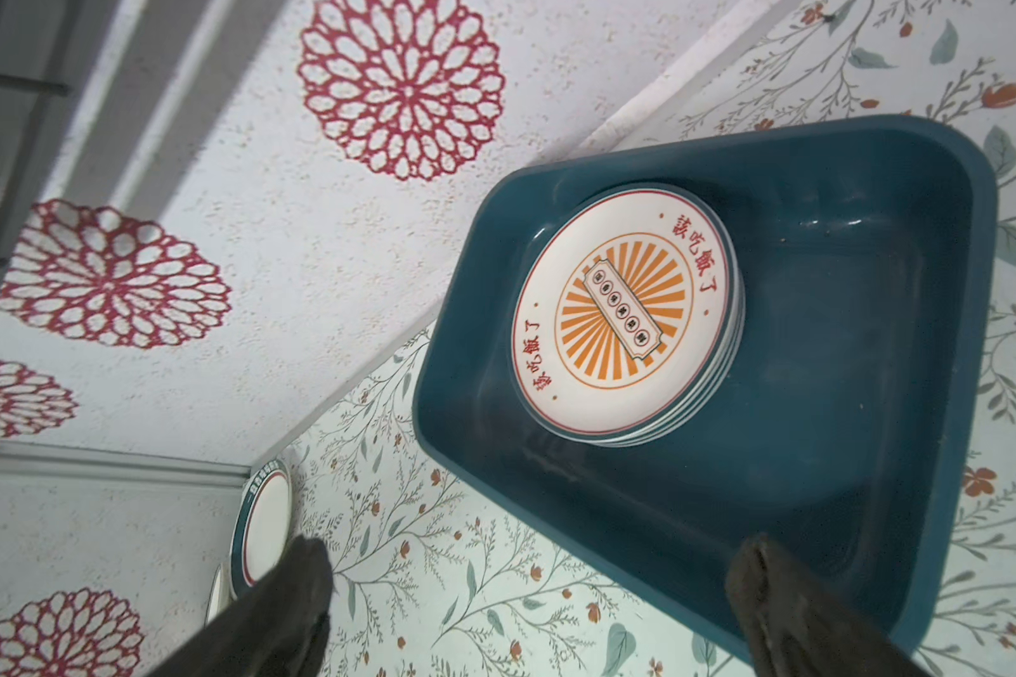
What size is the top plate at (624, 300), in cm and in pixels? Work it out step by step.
Real size ~ 17.6 cm
Opposite edges: (538, 419), (705, 205)
Apparent size = sqrt((705 - 538)**2 + (419 - 205)**2) = 271 px
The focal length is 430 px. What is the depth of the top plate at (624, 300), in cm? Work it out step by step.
Distance from the camera = focal length * real size / apparent size = 430 * 17.6 / 271 = 27.9 cm
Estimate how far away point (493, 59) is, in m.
0.372
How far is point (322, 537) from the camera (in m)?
0.537
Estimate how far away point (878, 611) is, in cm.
17.6
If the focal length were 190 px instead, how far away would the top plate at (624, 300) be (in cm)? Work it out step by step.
Distance from the camera = focal length * real size / apparent size = 190 * 17.6 / 271 = 12.3 cm
